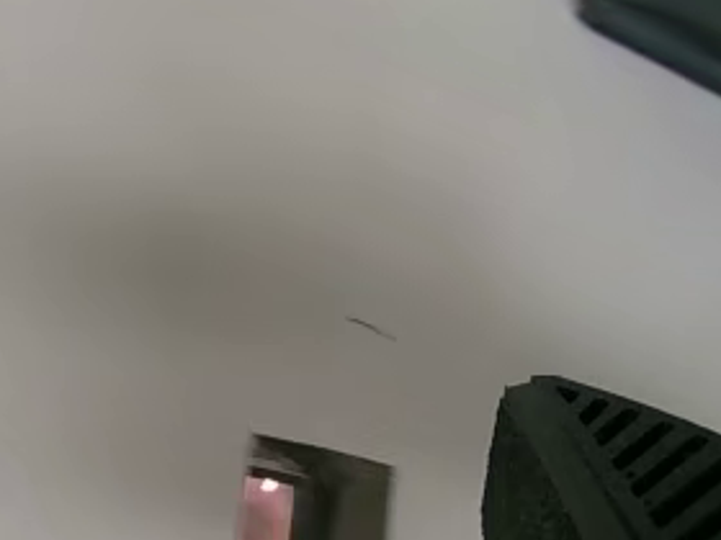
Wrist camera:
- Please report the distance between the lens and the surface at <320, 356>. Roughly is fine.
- roughly 415 millimetres
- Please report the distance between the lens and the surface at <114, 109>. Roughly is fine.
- roughly 382 millimetres
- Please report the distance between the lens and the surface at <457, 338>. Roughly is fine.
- roughly 461 millimetres
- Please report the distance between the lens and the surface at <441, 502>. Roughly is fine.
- roughly 437 millimetres
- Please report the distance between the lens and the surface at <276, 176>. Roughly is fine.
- roughly 420 millimetres
